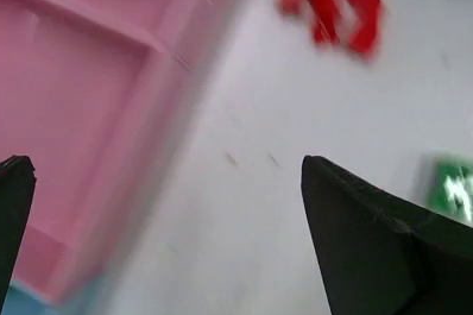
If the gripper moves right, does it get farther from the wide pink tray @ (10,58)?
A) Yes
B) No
A

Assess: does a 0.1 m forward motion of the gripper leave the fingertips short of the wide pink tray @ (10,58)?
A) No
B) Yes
B

